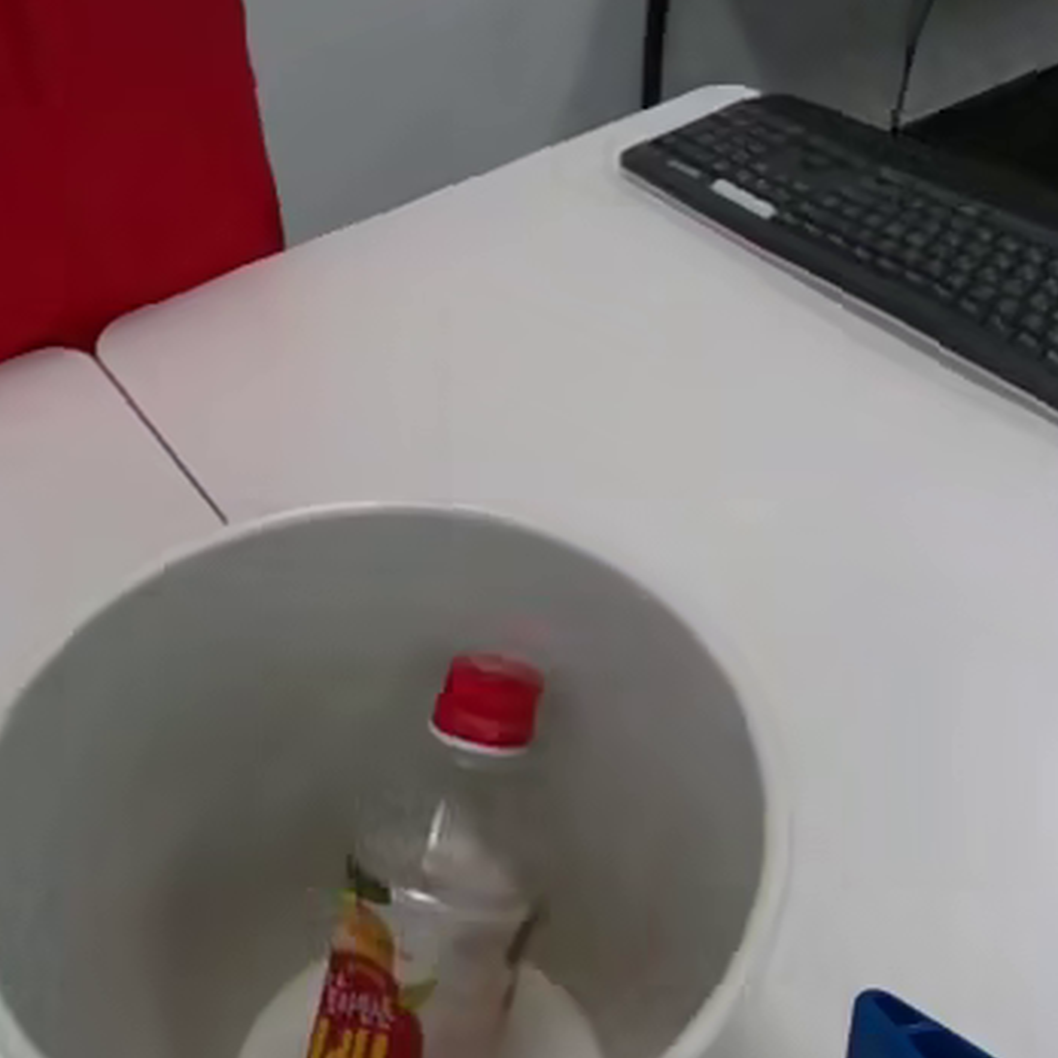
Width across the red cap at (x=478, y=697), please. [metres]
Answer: 0.029
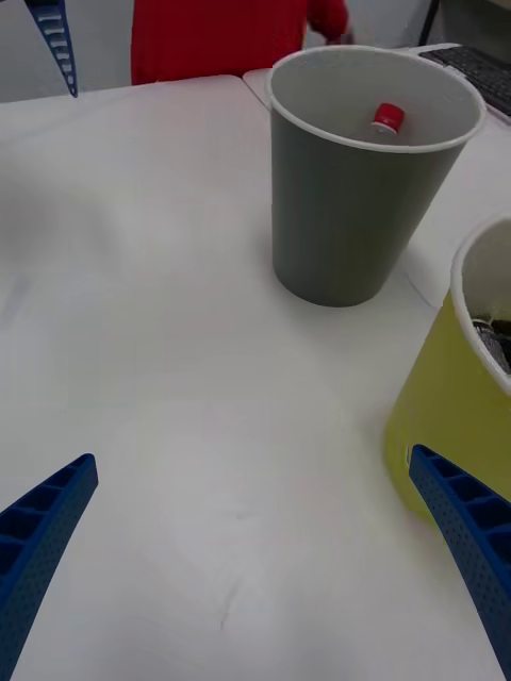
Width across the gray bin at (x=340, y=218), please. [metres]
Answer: 0.165
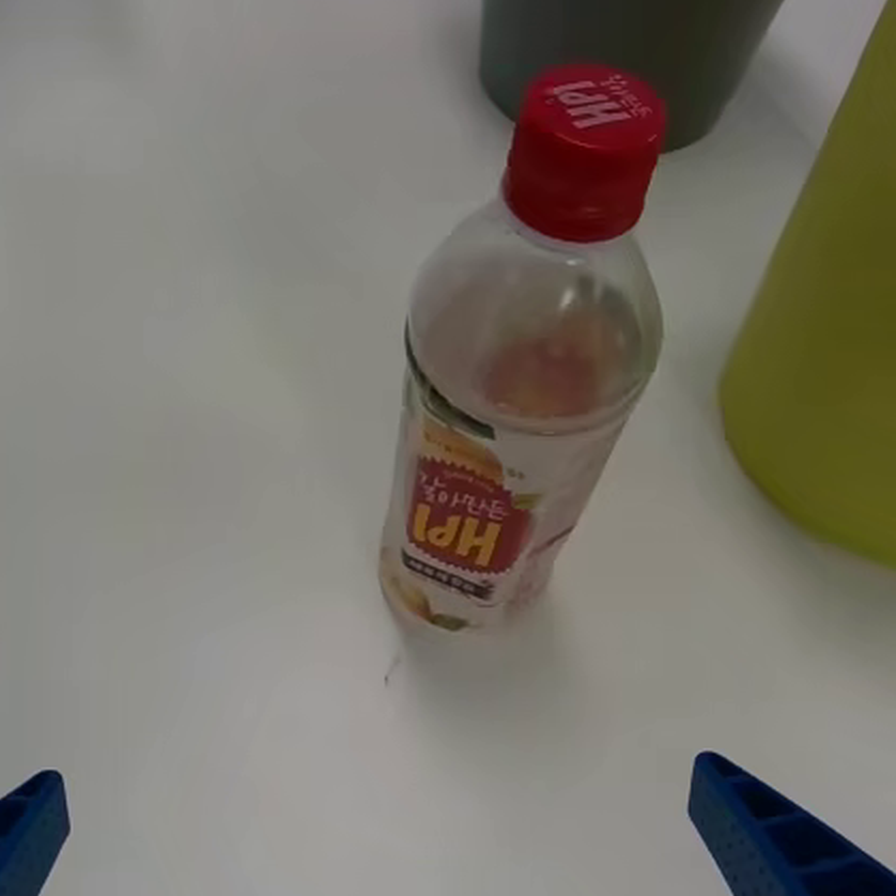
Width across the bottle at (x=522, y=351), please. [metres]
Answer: 0.063
